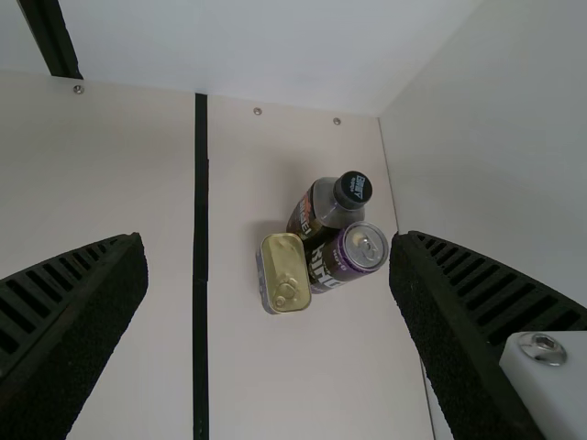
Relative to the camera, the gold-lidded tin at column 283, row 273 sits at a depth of 18 inches.
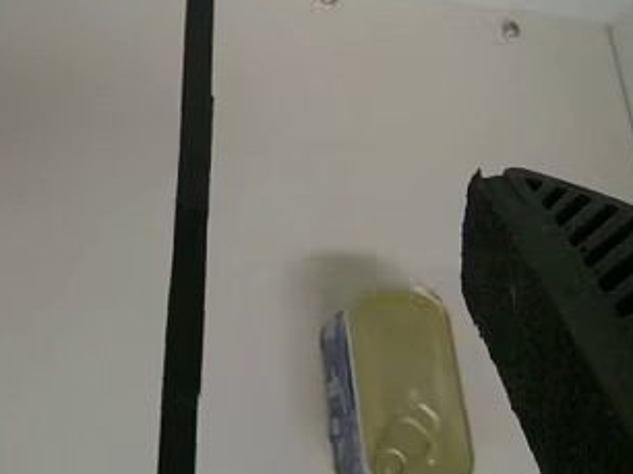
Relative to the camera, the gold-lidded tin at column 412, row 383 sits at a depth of 16 inches.
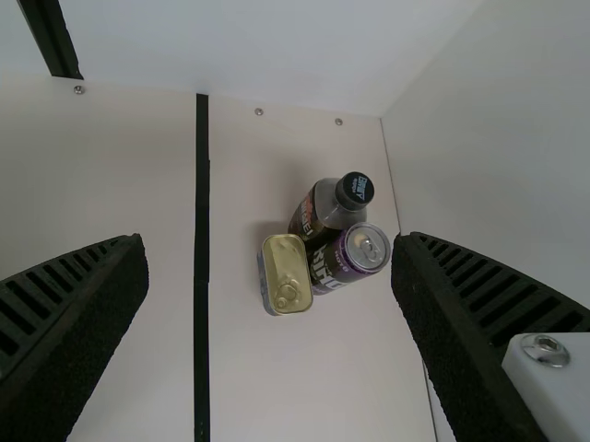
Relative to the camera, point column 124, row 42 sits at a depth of 18 inches.
